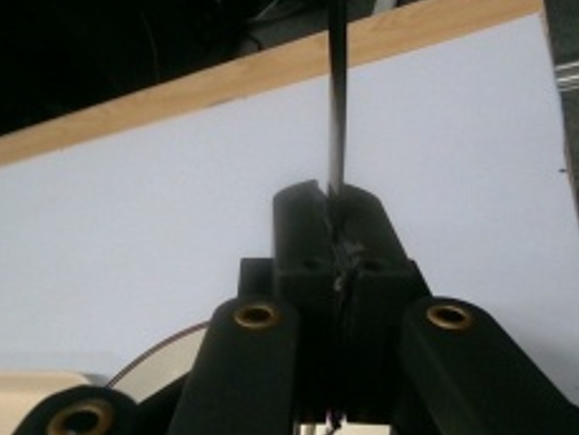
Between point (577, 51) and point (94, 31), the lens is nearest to point (577, 51).
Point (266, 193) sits 31.9 cm from the camera.
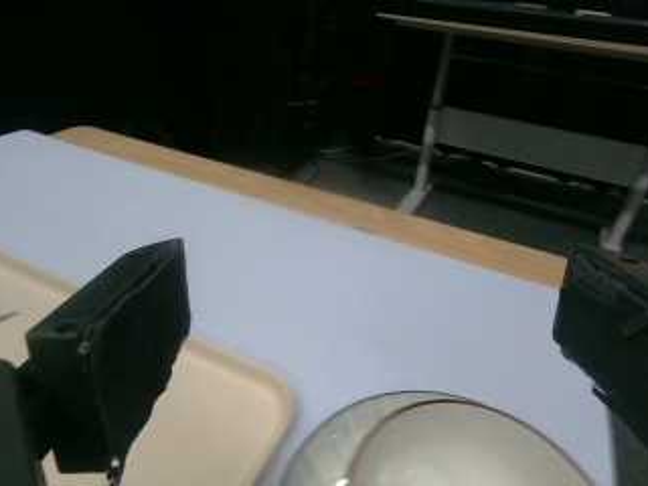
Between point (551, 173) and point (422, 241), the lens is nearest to point (422, 241).
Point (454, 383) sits 32.8 cm from the camera.
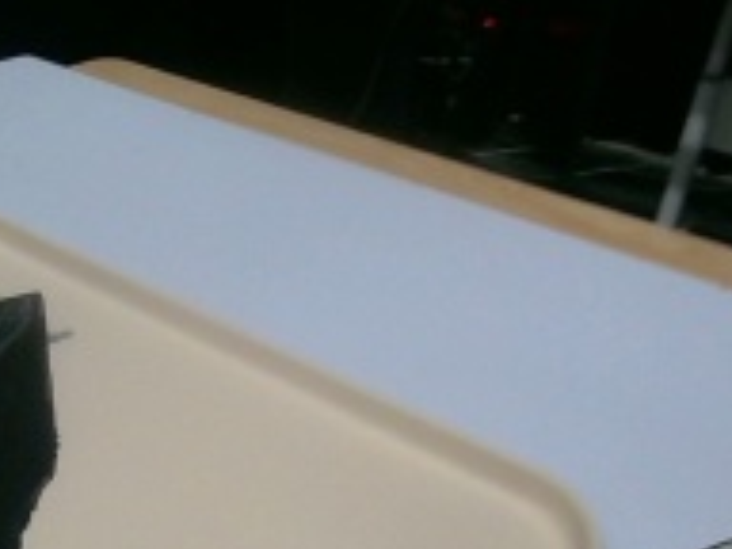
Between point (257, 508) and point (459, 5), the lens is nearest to point (257, 508).
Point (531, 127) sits 220.1 cm from the camera.
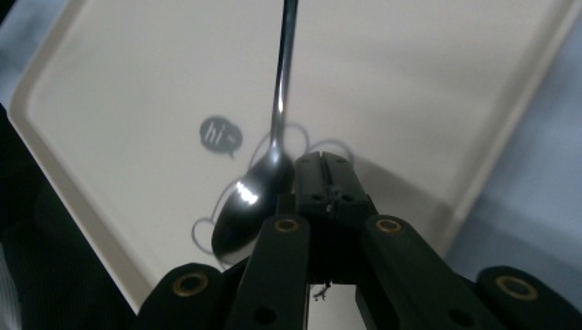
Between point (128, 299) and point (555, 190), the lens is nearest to point (555, 190).
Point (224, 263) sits 11.7 cm from the camera.
